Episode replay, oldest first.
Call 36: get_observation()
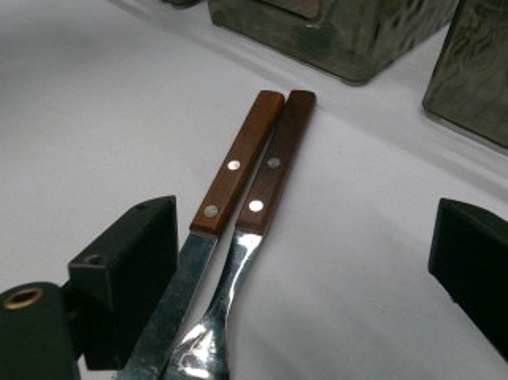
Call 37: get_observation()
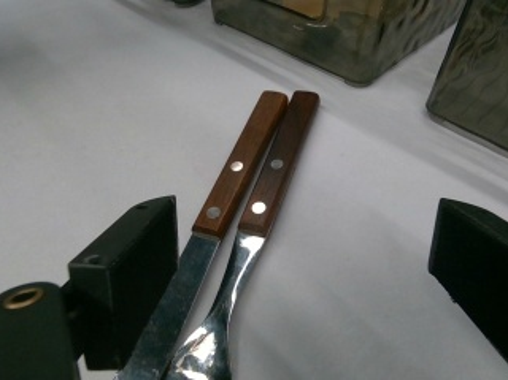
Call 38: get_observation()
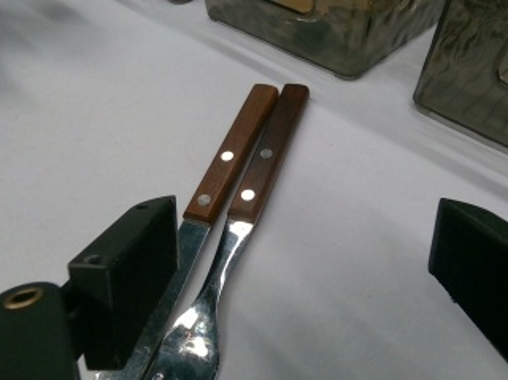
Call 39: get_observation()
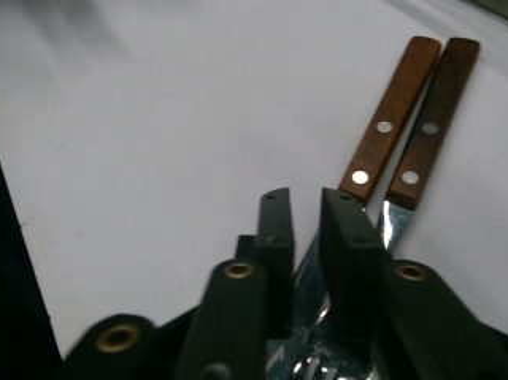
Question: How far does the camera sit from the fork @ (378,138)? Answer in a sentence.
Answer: The fork @ (378,138) sits about 146 mm away.

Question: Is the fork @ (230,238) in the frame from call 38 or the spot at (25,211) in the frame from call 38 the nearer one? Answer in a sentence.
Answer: The fork @ (230,238) in the frame from call 38 is nearer.

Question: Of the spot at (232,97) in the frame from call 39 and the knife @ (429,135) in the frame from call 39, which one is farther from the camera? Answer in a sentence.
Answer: The farther one is the spot at (232,97) in the frame from call 39.

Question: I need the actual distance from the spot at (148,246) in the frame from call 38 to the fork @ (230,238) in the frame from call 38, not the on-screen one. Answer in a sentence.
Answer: It's about 70 mm.

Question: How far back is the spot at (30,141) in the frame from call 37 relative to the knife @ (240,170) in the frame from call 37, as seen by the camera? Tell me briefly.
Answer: About 40 mm.

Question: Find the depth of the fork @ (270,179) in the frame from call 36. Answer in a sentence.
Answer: The fork @ (270,179) in the frame from call 36 sits about 157 mm away.

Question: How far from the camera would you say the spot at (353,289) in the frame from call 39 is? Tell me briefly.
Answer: Estimated at 73 mm.

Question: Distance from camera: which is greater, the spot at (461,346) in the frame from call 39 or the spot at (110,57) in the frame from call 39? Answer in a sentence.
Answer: The spot at (110,57) in the frame from call 39 is the farther one.

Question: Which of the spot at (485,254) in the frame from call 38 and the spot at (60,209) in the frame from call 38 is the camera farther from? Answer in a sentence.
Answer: I think the spot at (60,209) in the frame from call 38.

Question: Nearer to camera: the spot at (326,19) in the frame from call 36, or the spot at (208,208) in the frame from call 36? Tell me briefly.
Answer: the spot at (208,208) in the frame from call 36

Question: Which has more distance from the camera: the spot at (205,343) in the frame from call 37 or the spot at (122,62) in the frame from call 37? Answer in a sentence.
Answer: The spot at (122,62) in the frame from call 37 is the more distant one.

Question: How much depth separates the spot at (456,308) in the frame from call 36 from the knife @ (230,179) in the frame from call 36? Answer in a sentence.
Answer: The knife @ (230,179) in the frame from call 36 sits 37 mm further back.

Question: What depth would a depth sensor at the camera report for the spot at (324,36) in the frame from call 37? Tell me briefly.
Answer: Around 209 mm.

